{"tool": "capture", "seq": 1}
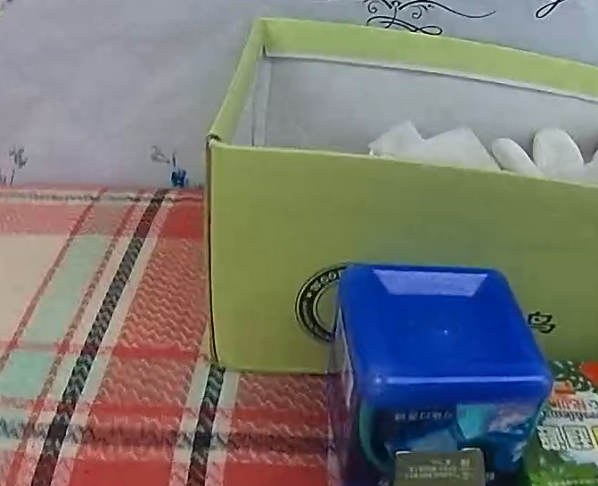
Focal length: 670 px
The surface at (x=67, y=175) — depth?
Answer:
37.2 cm
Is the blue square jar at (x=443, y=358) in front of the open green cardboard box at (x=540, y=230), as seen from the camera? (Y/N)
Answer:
Y
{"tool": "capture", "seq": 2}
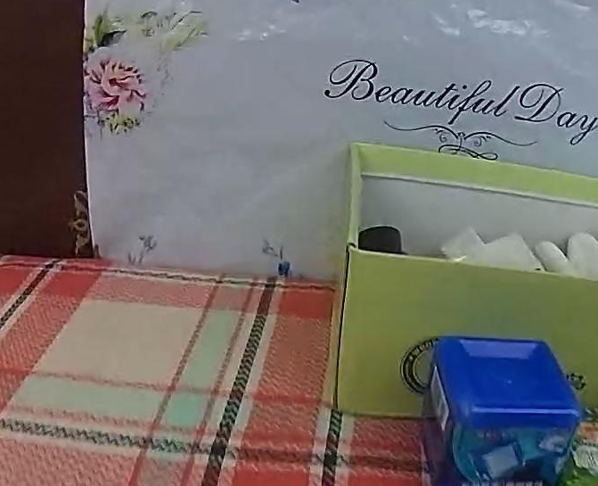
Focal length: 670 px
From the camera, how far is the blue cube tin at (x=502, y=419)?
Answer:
24.2 cm
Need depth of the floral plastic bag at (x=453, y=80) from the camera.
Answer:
40.2 cm
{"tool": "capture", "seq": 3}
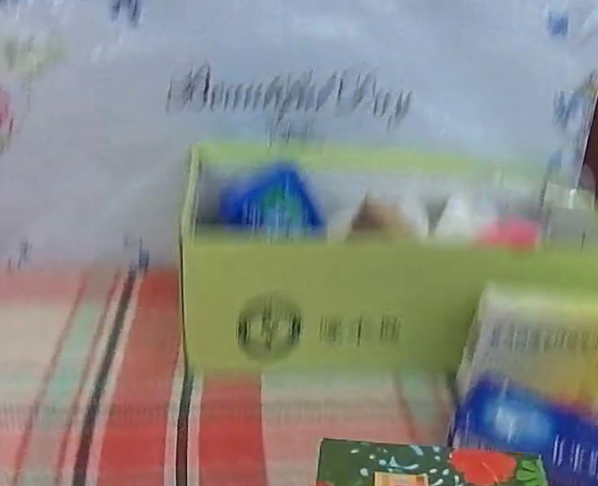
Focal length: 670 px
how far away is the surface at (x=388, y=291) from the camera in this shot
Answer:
36.1 cm
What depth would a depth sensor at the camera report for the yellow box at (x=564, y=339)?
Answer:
35.7 cm
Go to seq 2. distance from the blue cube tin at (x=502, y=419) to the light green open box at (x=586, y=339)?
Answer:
7.5 cm
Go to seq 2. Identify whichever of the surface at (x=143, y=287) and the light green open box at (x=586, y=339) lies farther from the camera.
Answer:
The surface at (x=143, y=287)
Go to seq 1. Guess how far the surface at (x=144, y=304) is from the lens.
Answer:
27.0 cm
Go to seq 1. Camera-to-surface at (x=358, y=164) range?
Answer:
19.3 cm
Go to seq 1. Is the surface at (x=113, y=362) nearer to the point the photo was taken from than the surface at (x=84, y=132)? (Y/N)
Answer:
Y
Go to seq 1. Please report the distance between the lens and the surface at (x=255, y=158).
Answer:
19.2 cm
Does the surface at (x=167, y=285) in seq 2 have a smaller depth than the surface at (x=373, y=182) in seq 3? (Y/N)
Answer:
Y
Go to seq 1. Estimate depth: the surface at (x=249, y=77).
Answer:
25.7 cm
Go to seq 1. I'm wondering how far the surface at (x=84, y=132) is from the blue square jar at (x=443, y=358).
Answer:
26.3 cm
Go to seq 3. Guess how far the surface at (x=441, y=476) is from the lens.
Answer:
14.5 cm
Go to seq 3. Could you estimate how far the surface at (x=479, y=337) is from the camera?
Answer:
35.7 cm
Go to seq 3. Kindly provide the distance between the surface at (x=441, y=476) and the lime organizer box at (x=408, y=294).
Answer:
22.2 cm
